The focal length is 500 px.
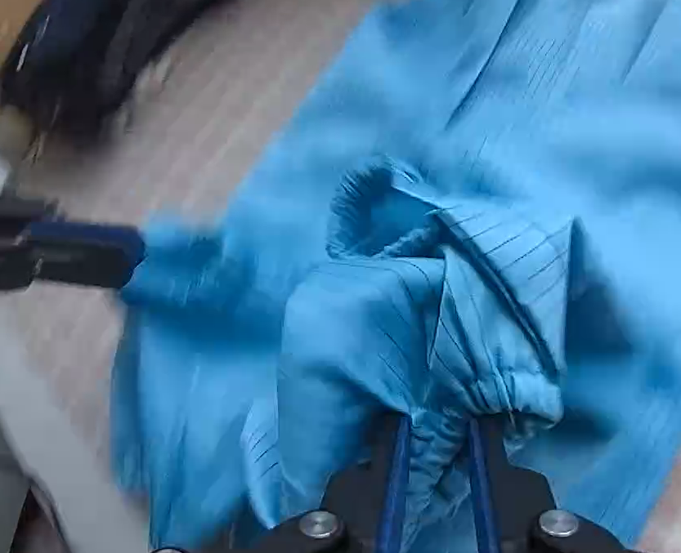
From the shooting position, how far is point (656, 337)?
170mm

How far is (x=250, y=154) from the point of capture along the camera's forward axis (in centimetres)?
38.6

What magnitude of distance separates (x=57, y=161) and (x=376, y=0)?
460 mm

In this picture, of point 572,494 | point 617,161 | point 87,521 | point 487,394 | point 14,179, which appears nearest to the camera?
point 487,394

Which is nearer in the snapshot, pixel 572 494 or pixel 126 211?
pixel 572 494

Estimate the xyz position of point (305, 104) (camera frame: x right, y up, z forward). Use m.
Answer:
(-0.029, 0.124, 0.353)

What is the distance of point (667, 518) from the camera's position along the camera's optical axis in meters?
0.161

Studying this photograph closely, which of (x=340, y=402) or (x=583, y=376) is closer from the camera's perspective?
(x=340, y=402)

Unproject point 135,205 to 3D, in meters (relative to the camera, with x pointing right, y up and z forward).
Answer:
(-0.191, 0.066, 0.438)

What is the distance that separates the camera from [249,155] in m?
0.387

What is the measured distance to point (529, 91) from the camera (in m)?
0.269

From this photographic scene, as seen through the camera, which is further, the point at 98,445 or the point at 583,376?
the point at 98,445

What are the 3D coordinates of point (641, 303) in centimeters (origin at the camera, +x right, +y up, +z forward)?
(12.0, -1.0, 17.7)

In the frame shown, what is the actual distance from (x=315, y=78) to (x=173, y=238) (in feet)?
0.809

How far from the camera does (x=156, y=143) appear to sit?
472mm

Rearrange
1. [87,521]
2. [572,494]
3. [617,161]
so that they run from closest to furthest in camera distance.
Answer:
[572,494] < [617,161] < [87,521]

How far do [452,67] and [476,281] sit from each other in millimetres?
233

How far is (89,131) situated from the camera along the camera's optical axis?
529mm

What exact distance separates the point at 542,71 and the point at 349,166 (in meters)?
0.131

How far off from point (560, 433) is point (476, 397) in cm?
7.4

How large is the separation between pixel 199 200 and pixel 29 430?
26.7cm

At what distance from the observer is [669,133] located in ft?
0.716

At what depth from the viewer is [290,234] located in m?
0.294
